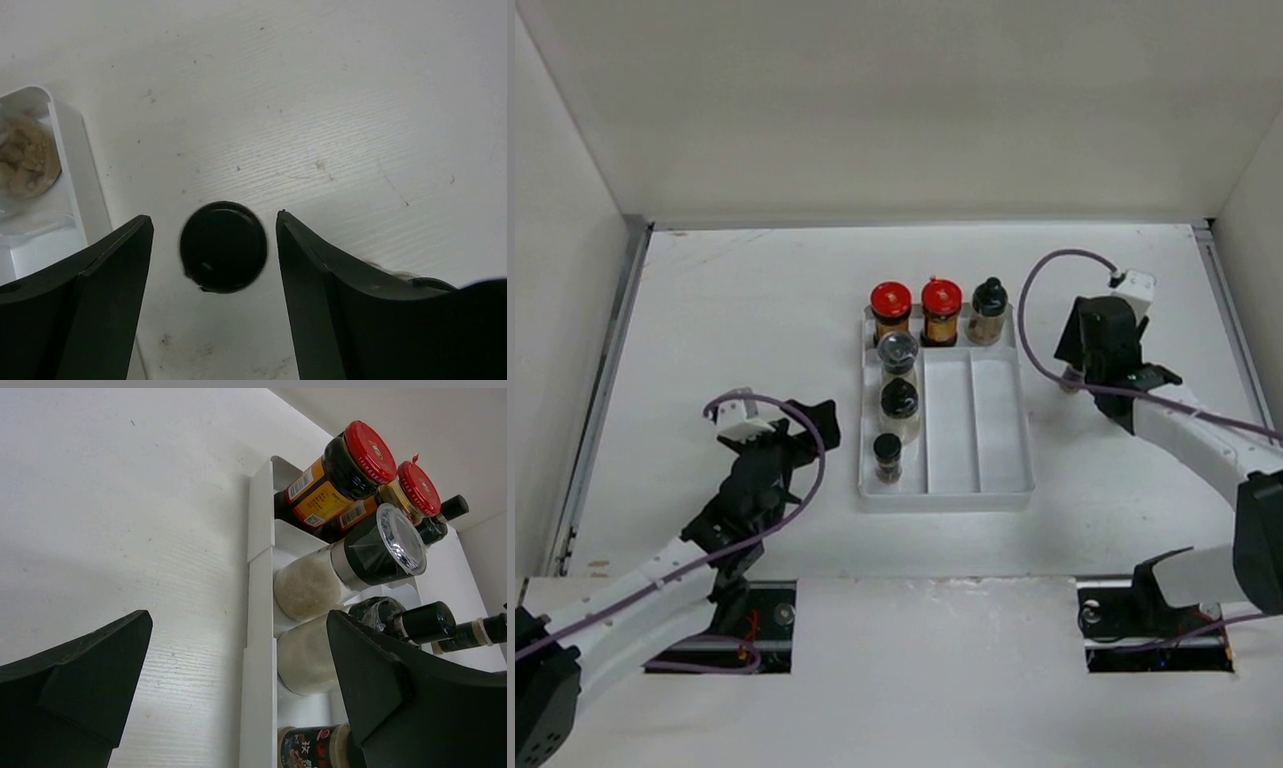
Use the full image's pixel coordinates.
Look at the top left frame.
Input: Tell me the gap between the fingertips and the loose bottle located at (x=224, y=246). Don't use digits.
Output: One centimetre.
